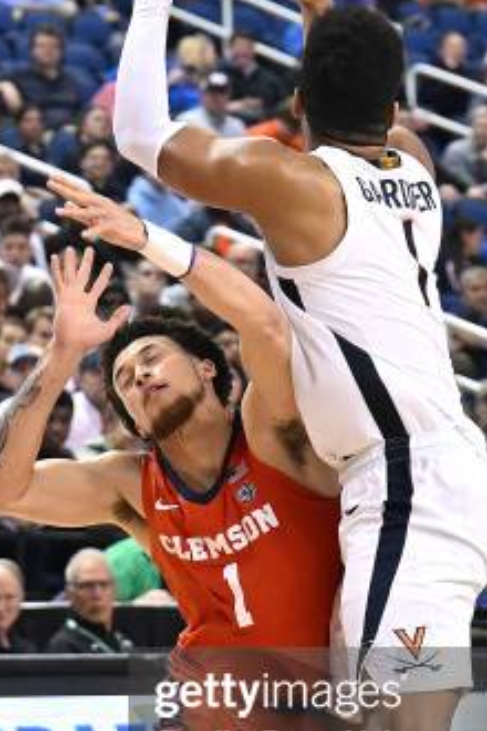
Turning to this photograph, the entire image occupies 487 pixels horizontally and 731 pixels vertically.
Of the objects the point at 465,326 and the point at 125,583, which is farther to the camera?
the point at 465,326

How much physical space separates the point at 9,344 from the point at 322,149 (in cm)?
830

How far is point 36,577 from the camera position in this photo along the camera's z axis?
13.6 metres

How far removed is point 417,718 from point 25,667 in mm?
4965

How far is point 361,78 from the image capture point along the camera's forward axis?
6.66m

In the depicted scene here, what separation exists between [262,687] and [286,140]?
11.4 m

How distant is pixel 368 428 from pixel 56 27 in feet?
45.2

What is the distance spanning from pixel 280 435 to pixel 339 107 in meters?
0.80

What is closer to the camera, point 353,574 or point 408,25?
point 353,574

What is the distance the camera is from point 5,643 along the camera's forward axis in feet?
38.5

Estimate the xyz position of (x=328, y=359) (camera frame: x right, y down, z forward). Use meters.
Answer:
(0.20, -0.01, 6.54)

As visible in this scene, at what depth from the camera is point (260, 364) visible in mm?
6569

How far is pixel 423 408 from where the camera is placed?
21.5 ft

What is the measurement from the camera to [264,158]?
6425 mm

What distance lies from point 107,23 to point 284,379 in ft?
47.0

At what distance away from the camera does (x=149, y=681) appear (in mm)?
11446

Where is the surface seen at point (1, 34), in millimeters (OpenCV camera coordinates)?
(-1717, -2342, 20113)

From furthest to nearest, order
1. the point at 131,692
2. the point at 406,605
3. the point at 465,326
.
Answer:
1. the point at 465,326
2. the point at 131,692
3. the point at 406,605

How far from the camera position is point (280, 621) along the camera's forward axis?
6.84 meters

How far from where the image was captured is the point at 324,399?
6542 millimetres

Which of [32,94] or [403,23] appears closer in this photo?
[32,94]

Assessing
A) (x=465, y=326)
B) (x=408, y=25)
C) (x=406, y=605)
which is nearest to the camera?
(x=406, y=605)

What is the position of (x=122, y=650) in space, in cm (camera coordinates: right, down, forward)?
(-52, 122, 1212)
